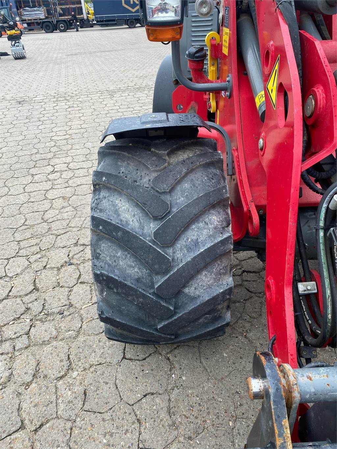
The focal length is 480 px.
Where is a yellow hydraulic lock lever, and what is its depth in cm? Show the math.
Pixel: (212, 67)
Endpoints: (212, 31), (212, 112)
Apparent span = 112 − 31 = 81 px
Actual span ≈ 39.1 cm
Depth = focal length × actual span / apparent span = 480 × 39.1 / 81 = 231.7 cm
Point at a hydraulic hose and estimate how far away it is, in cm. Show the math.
Pixel: (301, 320)
Endpoints: (295, 260), (317, 347)
Apparent span = √((317 − 295)² + (347 − 260)²) = 90 px
Actual span ≈ 28.1 cm
Depth = focal length × actual span / apparent span = 480 × 28.1 / 90 = 149.9 cm
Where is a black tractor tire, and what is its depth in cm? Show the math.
Pixel: (161, 240)
Endpoints: (157, 139), (166, 342)
Apparent span = √((166 − 157)² + (342 − 139)²) = 203 px
Actual span ≈ 66.8 cm
Depth = focal length × actual span / apparent span = 480 × 66.8 / 203 = 158.0 cm
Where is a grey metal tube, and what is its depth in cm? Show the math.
Pixel: (251, 58)
Endpoints: (242, 13), (263, 120)
Apparent span = √((263 − 242)² + (120 − 13)²) = 109 px
Actual span ≈ 40.2 cm
Depth = focal length × actual span / apparent span = 480 × 40.2 / 109 = 177.0 cm
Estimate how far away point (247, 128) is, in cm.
181.3
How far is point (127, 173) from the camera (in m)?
1.63
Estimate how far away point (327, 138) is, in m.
1.36
